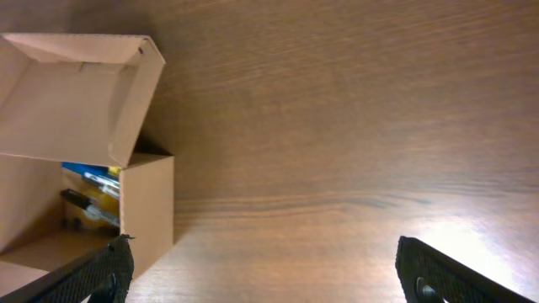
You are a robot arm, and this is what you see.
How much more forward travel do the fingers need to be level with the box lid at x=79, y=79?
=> Approx. 26.4 centimetres.
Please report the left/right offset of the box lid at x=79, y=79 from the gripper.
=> Left: 23.2 centimetres.
